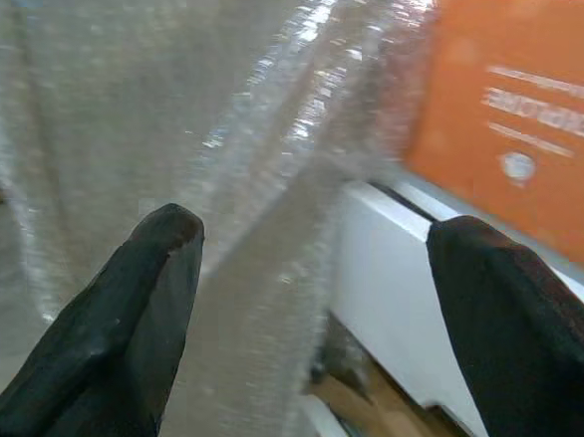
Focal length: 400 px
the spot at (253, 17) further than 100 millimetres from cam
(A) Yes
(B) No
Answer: (A)
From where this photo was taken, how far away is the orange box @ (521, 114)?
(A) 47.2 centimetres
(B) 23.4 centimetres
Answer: (B)
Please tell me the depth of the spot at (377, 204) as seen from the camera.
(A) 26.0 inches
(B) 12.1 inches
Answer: (B)
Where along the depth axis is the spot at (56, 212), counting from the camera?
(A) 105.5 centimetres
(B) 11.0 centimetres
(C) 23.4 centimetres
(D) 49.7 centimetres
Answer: (C)
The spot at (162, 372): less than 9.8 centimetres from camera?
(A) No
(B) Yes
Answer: (B)
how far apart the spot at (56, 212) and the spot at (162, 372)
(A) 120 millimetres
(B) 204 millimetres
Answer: (B)
